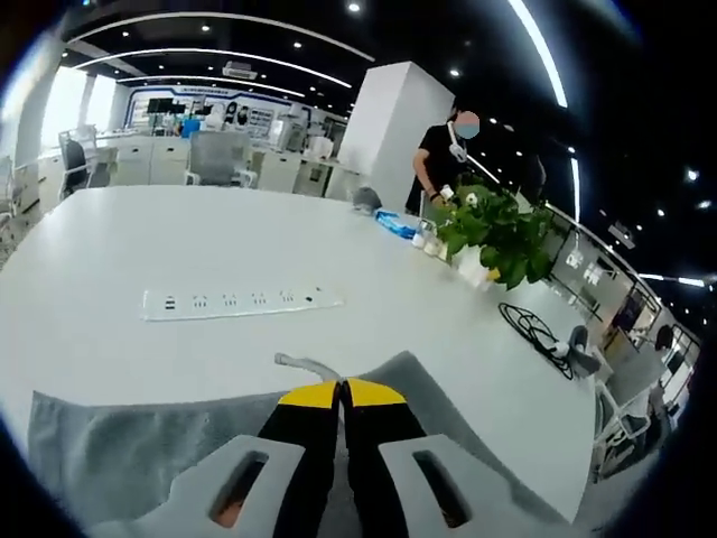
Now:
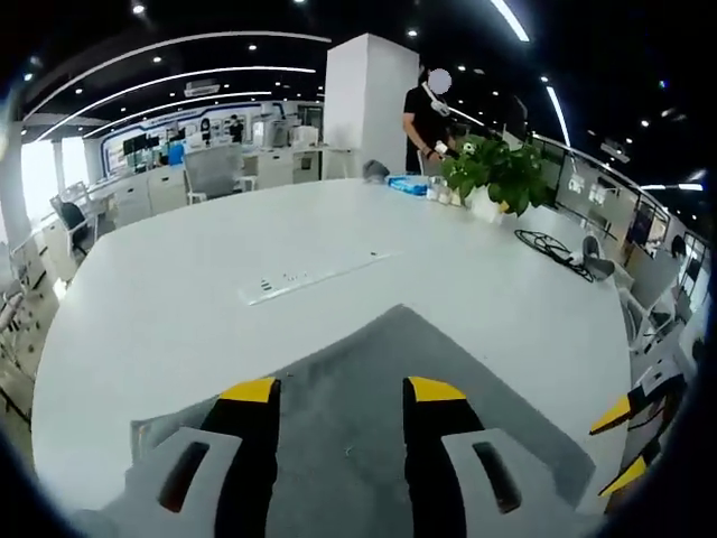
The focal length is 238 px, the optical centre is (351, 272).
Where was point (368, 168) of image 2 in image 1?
[360, 195]
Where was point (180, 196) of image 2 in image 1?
[178, 172]
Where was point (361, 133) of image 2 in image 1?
[374, 160]
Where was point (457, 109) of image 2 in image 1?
[477, 160]
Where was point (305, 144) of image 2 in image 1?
[317, 155]
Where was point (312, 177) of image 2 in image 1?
[315, 190]
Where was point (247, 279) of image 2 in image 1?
[159, 289]
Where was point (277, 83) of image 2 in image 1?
[312, 88]
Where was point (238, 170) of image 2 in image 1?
[242, 162]
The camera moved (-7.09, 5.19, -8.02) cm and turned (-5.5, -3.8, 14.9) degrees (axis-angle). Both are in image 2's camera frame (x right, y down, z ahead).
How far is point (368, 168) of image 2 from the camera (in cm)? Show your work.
In image 1: (360, 195)
Lens distortion: too large to triangulate
Depth by eye ≈ 97.5 cm
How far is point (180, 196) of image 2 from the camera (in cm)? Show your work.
In image 1: (178, 172)
Lens distortion: too large to triangulate
Depth by eye ≈ 179.5 cm
